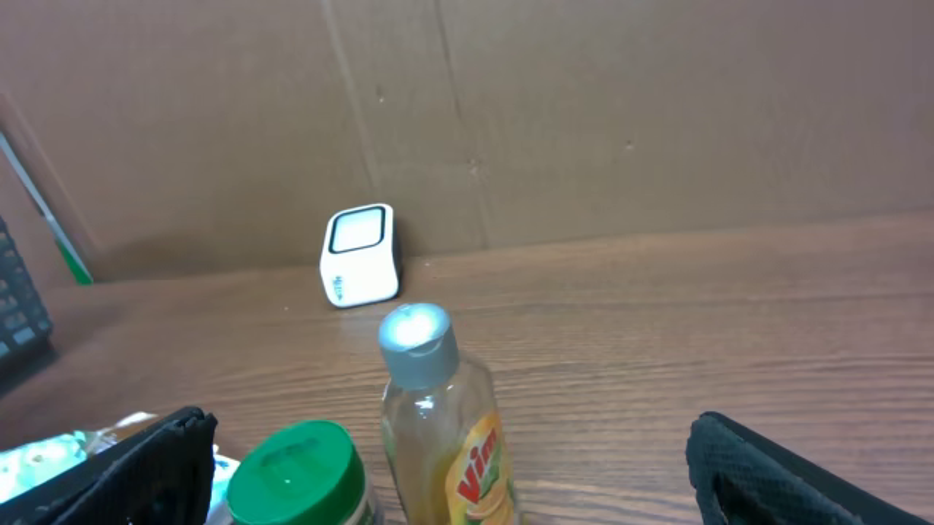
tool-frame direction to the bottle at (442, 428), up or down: down
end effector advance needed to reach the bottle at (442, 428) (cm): 7.7
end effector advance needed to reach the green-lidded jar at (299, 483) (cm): 9.4
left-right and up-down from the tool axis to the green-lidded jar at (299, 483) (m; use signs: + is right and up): -0.082, -0.127
